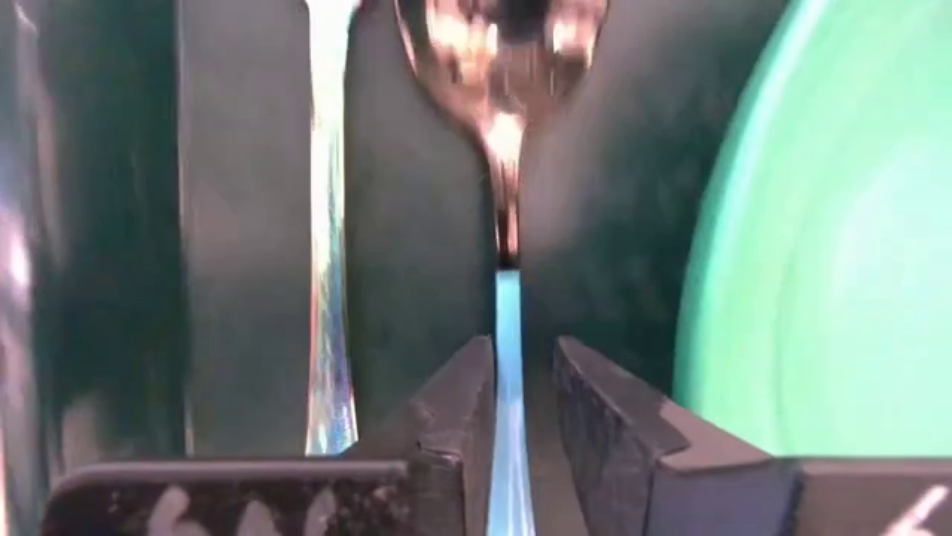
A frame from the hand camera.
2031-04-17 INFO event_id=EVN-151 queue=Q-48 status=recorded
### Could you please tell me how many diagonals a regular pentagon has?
A regular pentagon has five diagonals.

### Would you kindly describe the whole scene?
A close-up view looks down on a dark surface, with a shiny spoon whose light blue handle runs between two dark gripper jaws. Another shiny metal utensil lies to its left, and a pale green, rounded object fills much of the right side. The picture is somewhat blurry, and the far left edge shows shiny, reflective shapes that are hard to identify.

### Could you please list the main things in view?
Spoon, another metal utensil, green round object, gripper jaws

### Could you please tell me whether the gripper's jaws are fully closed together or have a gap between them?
A gap between them

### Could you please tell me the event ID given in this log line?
EVN-151

### the move, not forward, that aims the claw at the spoon at (503, 90)? In m, please. Just the number. Use signs: + is right and up.
-0.005, +0.057

